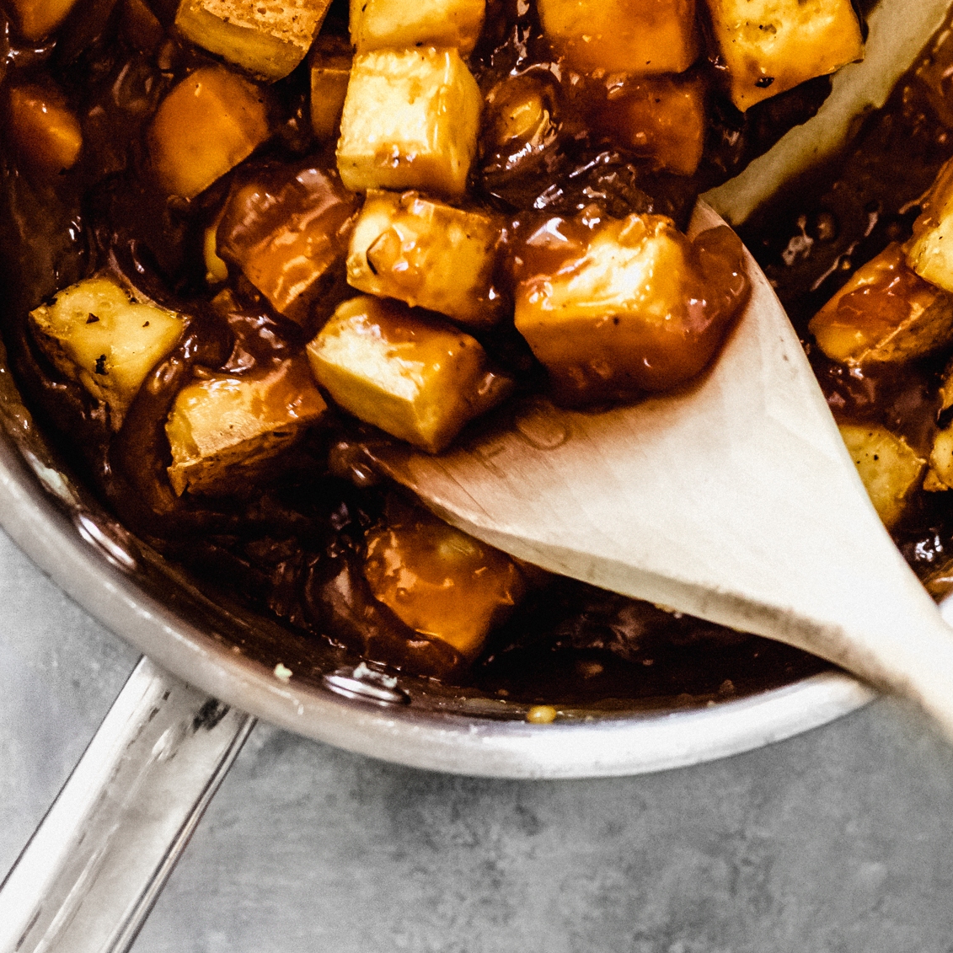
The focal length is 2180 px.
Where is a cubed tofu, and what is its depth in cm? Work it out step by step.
Position in the image: (626, 302)
Opposite edges: (515, 315), (746, 290)
Size in the image = sqrt((746 - 515)^2 + (315 - 290)^2) = 232 px
True size: about 3.7 cm
Distance from the camera = focal length * true size / size in the image = 2180 * 3.7 / 232 = 34.8 cm
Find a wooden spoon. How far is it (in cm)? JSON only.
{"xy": [777, 558], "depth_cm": 33.8}
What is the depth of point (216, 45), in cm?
36.9
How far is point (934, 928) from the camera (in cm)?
40.1
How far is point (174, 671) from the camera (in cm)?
31.8
